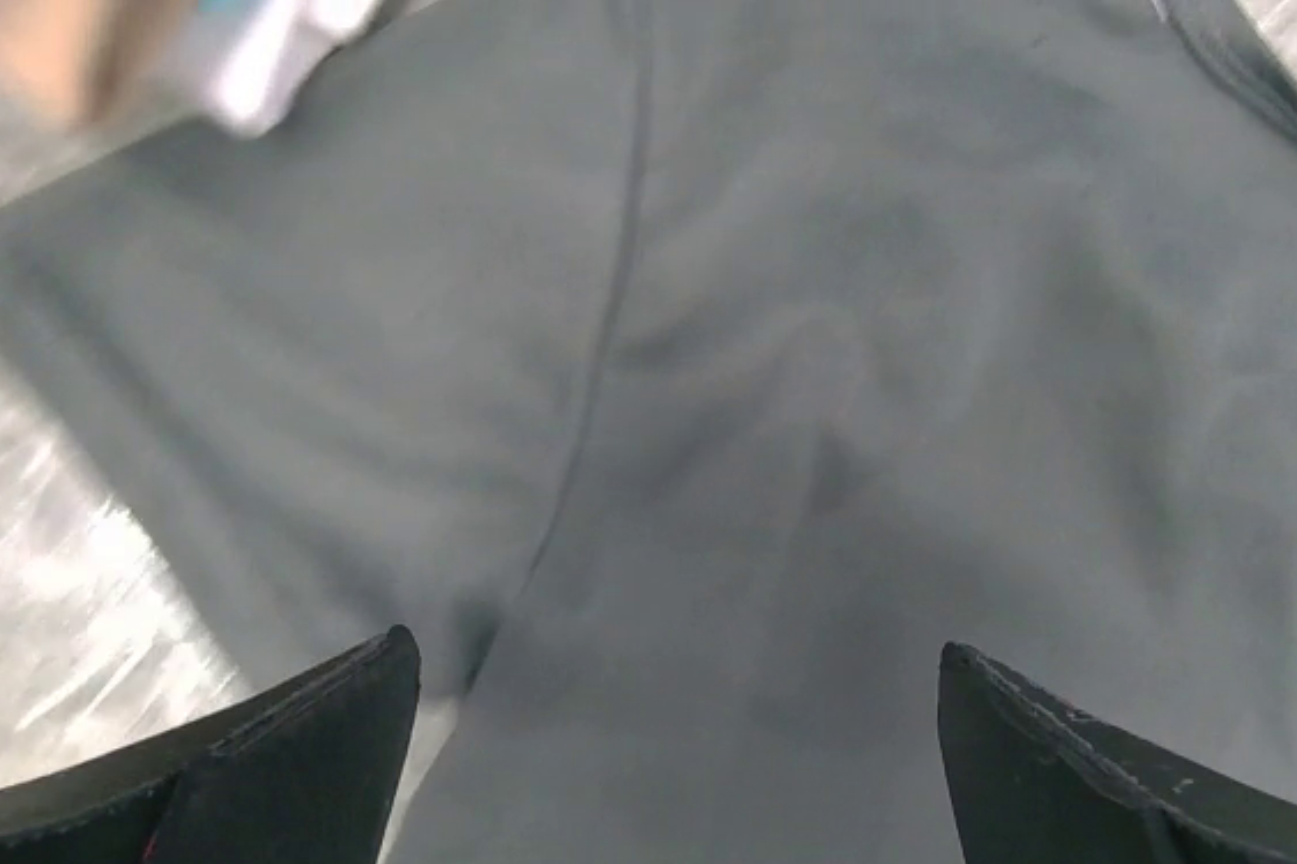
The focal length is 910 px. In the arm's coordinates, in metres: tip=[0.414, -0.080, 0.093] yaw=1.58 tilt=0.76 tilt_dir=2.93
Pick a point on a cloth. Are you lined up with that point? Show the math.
Cloth: at (701, 355)
Spot straight below the gripper: (625, 576)
Gap right in the image ≈ 0.019 m
Gap up in the image ≈ 0.055 m
Image right, in the arm's axes = (cos(yaw), sin(yaw)) = (cos(1.58), sin(1.58)) = (-0.009, 1.000)
Image up, in the arm's axes = (-sin(yaw), cos(yaw)) = (-1.000, -0.009)
Move = gap right × image right + gap up × image up = 0.019 × (-0.009, 1.000) + 0.055 × (-1.000, -0.009) = (-0.055, 0.019) m
New position = tip + move = (0.414, -0.080) + (-0.055, 0.019) = (0.359, -0.061) m
Distance to move = √((-0.055)² + 0.019²) = 0.058 m
Lined up (within 0.02 m)? 0.058 ≥ 0.02, so no
